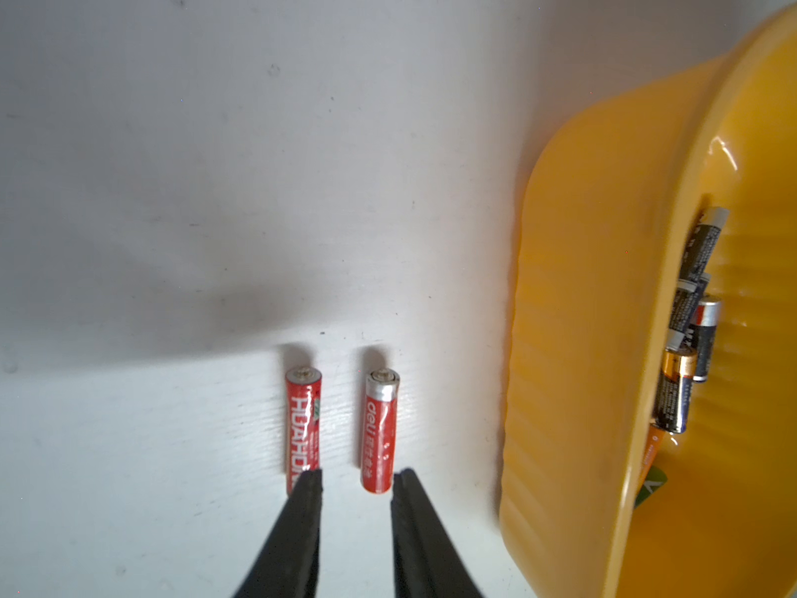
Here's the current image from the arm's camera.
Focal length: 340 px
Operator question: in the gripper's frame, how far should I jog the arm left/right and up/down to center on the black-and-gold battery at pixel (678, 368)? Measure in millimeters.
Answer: right: 177, then down: 31
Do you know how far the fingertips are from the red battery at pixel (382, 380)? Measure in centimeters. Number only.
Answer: 4.0
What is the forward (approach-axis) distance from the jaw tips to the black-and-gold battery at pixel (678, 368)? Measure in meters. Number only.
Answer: 0.086
